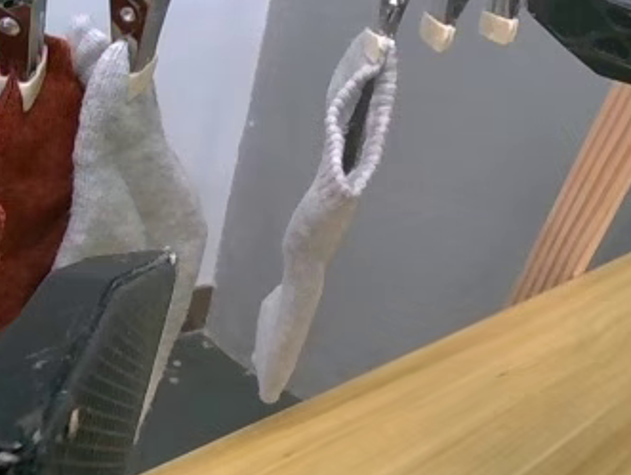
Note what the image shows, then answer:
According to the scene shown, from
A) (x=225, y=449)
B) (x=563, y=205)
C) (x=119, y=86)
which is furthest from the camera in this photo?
(x=563, y=205)

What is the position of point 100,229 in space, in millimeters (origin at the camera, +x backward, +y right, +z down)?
(-262, -72, -2)

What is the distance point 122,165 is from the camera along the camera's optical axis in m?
0.262

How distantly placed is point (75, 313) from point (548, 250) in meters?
0.603

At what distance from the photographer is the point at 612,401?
459 millimetres

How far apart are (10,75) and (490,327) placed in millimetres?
360

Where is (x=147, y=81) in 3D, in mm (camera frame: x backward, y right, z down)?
(-257, -55, -50)

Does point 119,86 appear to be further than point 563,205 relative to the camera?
No

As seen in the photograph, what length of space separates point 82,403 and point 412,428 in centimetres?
35.0

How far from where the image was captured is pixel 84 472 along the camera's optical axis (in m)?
0.073

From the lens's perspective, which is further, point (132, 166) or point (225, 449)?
point (225, 449)

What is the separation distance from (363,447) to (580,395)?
158mm

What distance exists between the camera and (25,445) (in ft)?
0.206

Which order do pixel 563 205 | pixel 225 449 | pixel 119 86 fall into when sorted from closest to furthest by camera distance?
1. pixel 119 86
2. pixel 225 449
3. pixel 563 205

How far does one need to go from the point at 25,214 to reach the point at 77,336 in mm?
197

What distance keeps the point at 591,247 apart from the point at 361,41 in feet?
1.344

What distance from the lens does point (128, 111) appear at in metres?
0.252

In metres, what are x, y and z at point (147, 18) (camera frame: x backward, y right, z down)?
(-0.238, -0.051, -0.065)

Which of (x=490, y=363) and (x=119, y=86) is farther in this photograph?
(x=490, y=363)

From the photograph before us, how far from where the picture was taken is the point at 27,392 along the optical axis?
0.222 feet

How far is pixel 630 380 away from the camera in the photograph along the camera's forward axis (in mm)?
482

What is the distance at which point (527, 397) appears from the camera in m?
0.446

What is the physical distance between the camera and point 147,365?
3.73 inches
